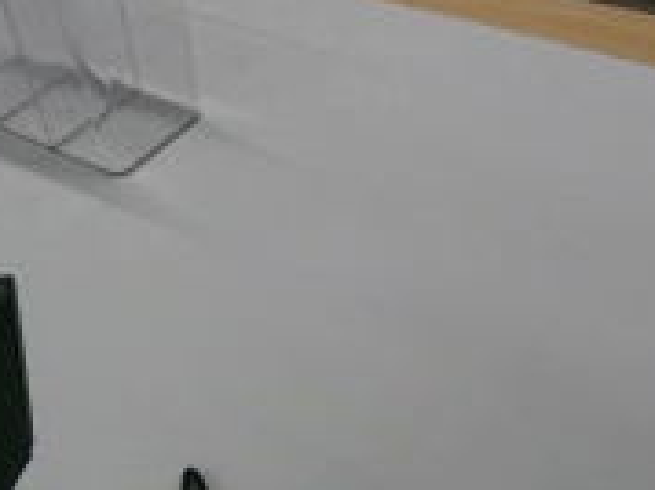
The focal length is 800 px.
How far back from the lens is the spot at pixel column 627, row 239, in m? 0.305 meters
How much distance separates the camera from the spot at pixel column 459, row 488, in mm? 229 millimeters
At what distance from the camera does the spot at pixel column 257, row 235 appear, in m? 0.312 meters
